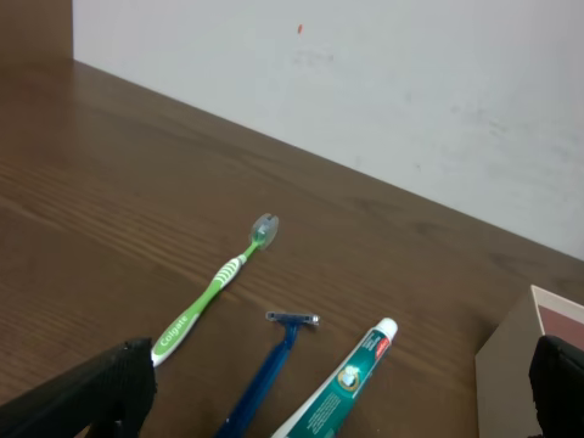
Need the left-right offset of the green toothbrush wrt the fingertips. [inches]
left by 2.8 in
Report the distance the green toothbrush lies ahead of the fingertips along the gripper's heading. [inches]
11.0 in
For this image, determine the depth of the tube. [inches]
10.1 in
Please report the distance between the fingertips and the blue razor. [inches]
9.4 in
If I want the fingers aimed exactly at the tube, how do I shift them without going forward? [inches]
left by 0.1 in and down by 5.9 in
